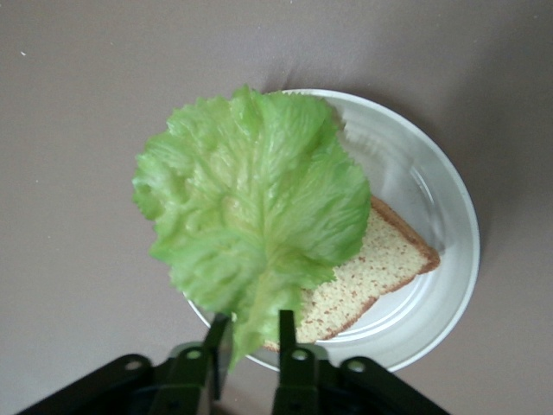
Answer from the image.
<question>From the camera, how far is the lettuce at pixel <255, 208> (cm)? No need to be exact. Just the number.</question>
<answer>15</answer>
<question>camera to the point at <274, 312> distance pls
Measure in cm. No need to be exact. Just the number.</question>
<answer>15</answer>
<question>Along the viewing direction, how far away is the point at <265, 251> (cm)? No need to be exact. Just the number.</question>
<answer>15</answer>
